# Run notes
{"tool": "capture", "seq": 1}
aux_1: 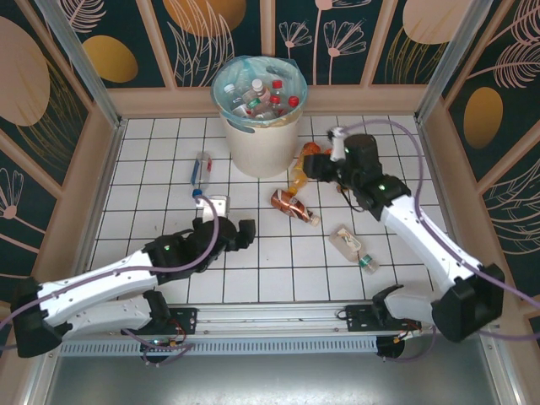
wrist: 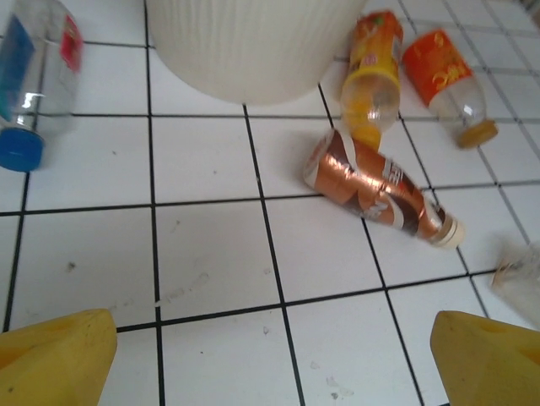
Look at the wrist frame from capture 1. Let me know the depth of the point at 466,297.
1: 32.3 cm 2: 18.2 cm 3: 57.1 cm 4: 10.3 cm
1
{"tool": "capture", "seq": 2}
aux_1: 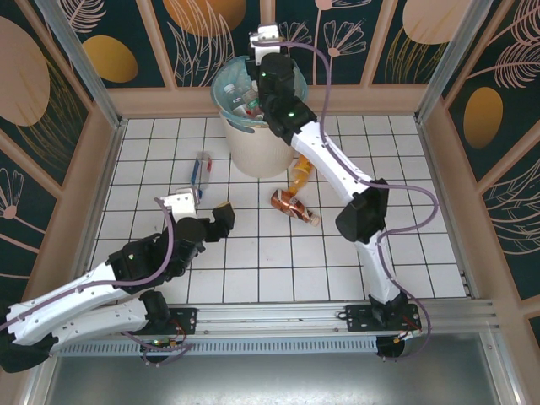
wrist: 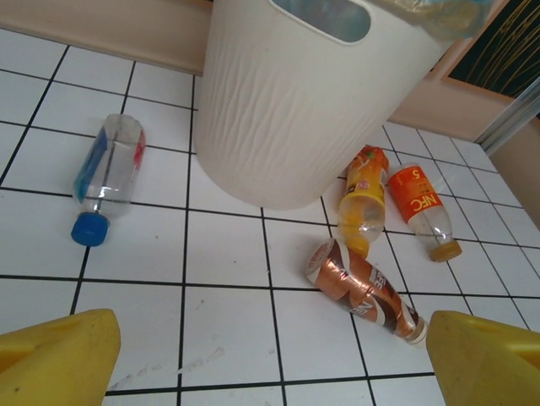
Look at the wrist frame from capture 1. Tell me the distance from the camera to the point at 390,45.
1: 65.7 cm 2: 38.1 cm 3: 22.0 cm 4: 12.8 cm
2
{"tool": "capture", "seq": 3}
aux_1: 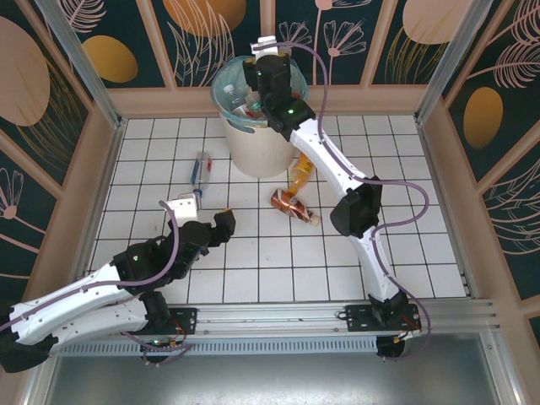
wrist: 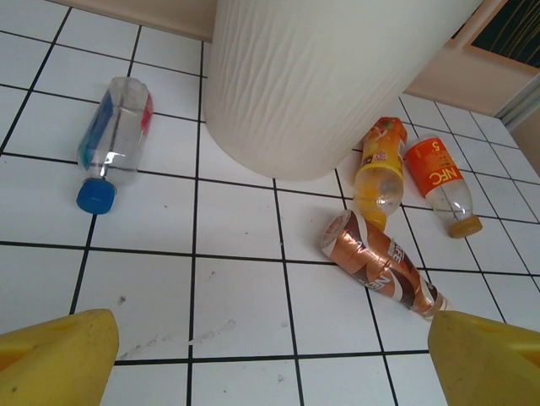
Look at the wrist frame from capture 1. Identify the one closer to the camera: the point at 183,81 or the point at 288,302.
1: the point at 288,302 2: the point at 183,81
1
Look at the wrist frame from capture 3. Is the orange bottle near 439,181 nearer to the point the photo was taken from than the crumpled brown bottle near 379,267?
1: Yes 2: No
2
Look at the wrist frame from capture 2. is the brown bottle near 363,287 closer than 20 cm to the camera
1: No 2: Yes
1
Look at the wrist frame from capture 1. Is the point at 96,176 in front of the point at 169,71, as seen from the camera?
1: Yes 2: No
1
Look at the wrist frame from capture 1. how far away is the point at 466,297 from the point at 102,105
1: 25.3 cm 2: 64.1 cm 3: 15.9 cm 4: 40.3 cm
4
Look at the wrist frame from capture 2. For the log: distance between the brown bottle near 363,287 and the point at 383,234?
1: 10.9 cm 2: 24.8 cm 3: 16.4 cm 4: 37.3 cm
3
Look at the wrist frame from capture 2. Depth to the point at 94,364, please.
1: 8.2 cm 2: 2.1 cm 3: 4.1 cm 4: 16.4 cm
1
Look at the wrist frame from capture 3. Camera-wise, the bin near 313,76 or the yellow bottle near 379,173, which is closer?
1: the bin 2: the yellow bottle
1
